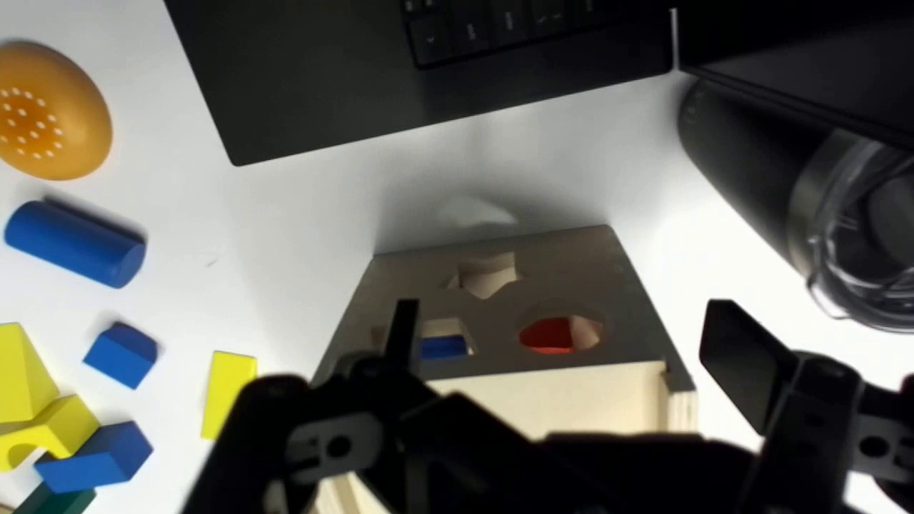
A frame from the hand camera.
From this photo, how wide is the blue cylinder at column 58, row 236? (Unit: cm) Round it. 3 centimetres.
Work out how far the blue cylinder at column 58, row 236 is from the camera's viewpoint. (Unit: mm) 285 millimetres.
